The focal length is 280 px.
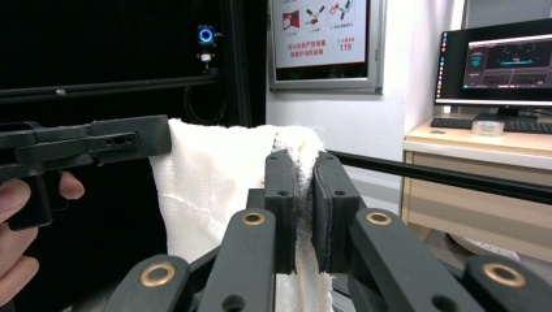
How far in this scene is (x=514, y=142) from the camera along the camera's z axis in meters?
1.011

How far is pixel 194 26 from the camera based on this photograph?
1.307m

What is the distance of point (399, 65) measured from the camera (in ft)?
3.720

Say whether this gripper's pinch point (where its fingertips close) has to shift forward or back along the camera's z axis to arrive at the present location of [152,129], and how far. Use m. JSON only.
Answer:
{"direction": "forward", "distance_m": 0.057}

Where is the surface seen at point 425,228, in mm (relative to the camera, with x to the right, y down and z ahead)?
(861, 418, 1620)

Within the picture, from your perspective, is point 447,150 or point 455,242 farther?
point 455,242

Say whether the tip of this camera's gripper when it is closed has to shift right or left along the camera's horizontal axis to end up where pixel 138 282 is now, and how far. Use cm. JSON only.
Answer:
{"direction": "left", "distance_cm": 3.4}

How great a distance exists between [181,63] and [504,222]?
1485mm

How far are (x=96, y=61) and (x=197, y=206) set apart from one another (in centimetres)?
112.1

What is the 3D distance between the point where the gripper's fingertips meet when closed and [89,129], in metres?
0.122

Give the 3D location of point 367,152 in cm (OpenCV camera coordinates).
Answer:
(42.7, -1.4, 131.0)

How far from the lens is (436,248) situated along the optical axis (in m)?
1.595

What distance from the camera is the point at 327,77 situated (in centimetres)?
133.8

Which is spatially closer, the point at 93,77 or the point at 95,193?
the point at 93,77

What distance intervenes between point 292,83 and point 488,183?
97.1cm

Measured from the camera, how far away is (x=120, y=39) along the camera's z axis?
42.77 inches

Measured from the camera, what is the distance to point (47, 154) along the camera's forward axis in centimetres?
13.4

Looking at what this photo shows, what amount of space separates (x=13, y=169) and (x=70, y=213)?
1321 mm

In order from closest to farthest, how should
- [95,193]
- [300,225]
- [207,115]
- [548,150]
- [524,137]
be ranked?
[300,225], [548,150], [524,137], [95,193], [207,115]

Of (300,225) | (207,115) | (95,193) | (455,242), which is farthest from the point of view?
(455,242)

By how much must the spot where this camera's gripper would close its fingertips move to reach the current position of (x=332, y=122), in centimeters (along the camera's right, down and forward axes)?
(27.2, -16.8, 128.2)

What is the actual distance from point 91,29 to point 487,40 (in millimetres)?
1632

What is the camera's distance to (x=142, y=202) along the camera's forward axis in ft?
4.648

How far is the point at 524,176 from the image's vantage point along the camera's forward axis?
3.147 ft

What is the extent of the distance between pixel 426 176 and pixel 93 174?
4.281 ft

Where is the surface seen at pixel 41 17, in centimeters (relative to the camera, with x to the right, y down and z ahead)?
(-75.4, -44.5, 90.5)

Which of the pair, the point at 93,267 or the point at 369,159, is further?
the point at 93,267
